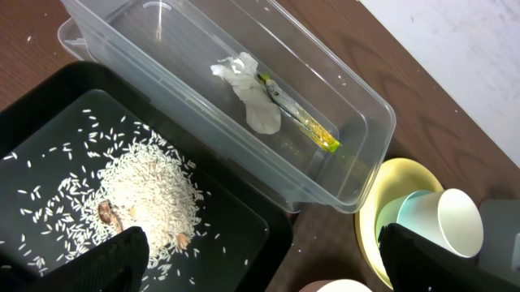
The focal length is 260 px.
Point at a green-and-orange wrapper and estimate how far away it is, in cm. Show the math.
Pixel: (301, 122)
Edges: (260, 80), (336, 150)
Apparent span = √((336 - 260)² + (150 - 80)²) = 103 px
Real span ≈ 12.8 cm
Distance = focal length · real span / apparent span = 260 · 12.8 / 103 = 32.3 cm
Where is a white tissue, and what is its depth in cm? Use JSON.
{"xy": [248, 93], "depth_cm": 29.7}
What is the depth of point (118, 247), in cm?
7.8
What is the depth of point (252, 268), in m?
0.287
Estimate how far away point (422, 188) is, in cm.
39.6
